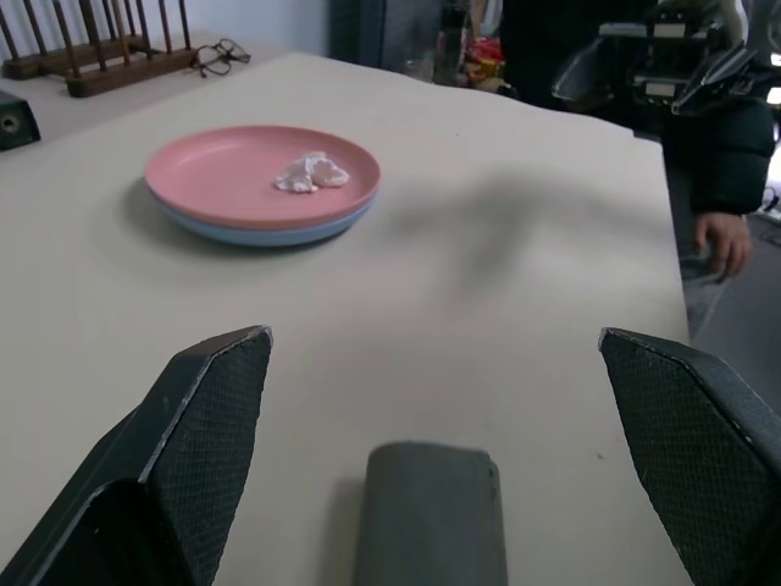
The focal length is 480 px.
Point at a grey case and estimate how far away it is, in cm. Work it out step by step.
Location: (430, 512)
Endpoints: (361, 513), (502, 513)
Apparent span = 502 − 361 = 141 px
Actual span ≈ 5.6 cm
Depth = focal length × actual span ÷ apparent span = 480 × 5.6 ÷ 141 = 19.1 cm
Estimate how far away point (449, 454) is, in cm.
20.5
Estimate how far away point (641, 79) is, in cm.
31.6
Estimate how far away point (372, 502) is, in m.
0.192
